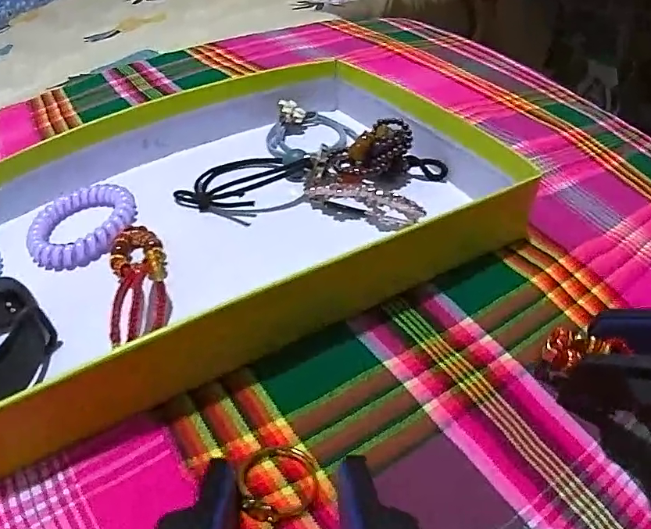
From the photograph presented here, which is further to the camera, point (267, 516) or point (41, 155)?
point (41, 155)

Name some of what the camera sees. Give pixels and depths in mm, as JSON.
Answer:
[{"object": "yellow-green tray", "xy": [166, 359], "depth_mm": 120}]

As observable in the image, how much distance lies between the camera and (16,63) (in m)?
0.752

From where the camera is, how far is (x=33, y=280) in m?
0.173

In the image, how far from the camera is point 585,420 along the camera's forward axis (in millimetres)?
135

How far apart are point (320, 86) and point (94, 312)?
0.186m

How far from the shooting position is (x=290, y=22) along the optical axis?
76.1 centimetres

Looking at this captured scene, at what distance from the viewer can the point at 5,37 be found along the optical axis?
3.154 feet

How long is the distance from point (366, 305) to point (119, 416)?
87mm

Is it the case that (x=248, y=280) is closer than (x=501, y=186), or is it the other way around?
(x=248, y=280)

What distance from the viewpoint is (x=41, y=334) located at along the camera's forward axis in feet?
0.458

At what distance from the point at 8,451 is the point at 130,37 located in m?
0.851

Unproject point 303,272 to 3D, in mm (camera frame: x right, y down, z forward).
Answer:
(-6, 2, 132)

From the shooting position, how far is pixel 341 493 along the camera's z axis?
0.342 feet

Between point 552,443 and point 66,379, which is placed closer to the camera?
point 66,379

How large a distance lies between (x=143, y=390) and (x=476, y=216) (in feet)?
0.408

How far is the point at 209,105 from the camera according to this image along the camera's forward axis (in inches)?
9.62

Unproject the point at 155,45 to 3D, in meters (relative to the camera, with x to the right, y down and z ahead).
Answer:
(-0.264, -0.367, 0.693)
